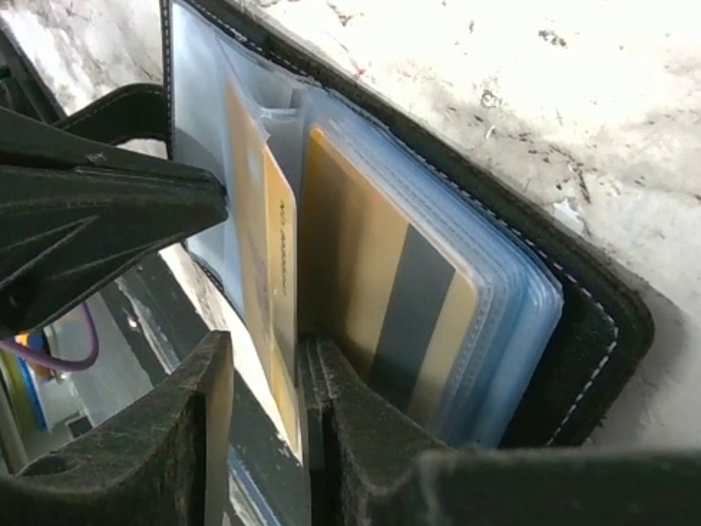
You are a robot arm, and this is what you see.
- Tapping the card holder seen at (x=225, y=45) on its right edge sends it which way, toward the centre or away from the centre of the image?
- Away from the centre.
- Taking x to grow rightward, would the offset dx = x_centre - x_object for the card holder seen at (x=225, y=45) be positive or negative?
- Positive.
